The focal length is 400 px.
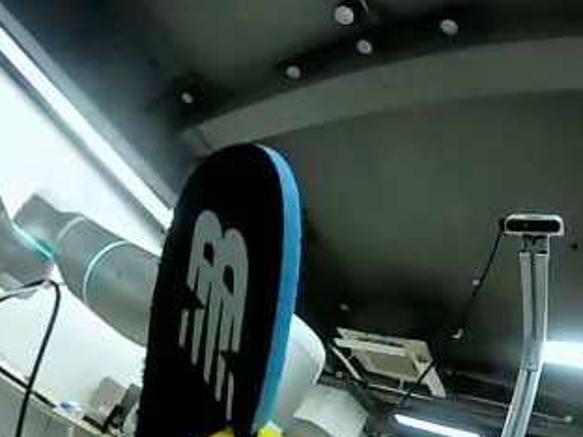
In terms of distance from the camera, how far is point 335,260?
12.824 ft

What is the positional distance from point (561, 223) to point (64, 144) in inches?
127.75

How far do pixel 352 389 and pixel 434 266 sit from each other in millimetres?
2150

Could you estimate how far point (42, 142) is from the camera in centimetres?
262.5

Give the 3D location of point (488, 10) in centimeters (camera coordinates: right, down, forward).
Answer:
(104.2, -112.6, 166.6)

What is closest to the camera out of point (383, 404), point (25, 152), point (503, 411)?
point (25, 152)

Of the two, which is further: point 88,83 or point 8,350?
point 88,83

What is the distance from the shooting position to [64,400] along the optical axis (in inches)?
96.34

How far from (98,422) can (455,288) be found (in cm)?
322.3

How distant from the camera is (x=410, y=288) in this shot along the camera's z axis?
356.5 cm

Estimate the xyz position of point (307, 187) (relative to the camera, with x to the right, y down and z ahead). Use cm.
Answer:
(13.8, -26.7, 337.8)

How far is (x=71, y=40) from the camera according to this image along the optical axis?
8.406 feet

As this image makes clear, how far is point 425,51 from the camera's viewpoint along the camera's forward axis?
173.0 centimetres

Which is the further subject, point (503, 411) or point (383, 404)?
point (383, 404)

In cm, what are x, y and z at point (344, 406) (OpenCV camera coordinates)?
(71.6, 231.6, 449.9)

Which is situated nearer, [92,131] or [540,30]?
[540,30]

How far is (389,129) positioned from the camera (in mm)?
2547

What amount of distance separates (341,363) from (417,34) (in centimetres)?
356.3

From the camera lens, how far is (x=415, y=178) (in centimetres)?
271.4

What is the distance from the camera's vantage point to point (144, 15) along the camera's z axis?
267.9 cm

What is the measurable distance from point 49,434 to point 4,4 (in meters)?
3.54

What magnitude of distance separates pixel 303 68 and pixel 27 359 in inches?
115.07

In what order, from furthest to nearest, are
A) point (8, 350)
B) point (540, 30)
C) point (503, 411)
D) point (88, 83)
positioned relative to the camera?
1. point (503, 411)
2. point (88, 83)
3. point (8, 350)
4. point (540, 30)
